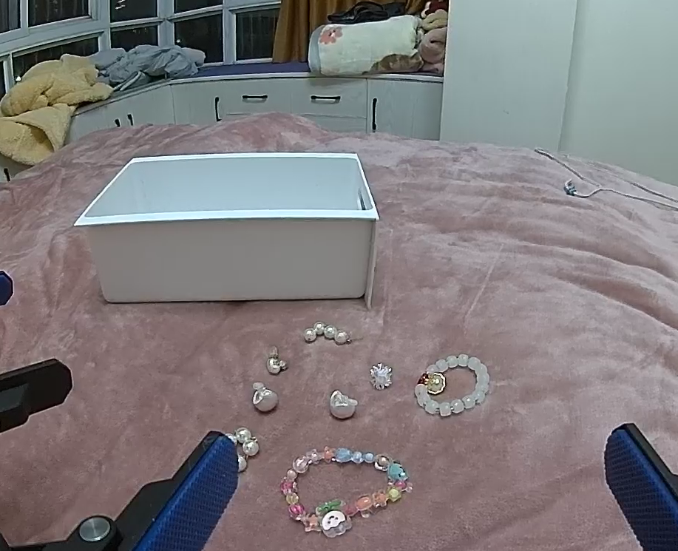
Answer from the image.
Does the camera see pixel (214, 69) from a shorter distance than pixel (566, 470)? (Y/N) N
Need depth of pixel (666, 450) from the camera. In cm, please. Leave out the unit. 24.5
Pixel (488, 221) or pixel (140, 335): which one is nearer the camera? pixel (140, 335)
From this vantage point, how far off is pixel (478, 354)? In cm, please. Leave out the unit. 37.2
Where along the depth axis is pixel (599, 291), counting from the camera? In cm, please. Leave out the unit. 43.0
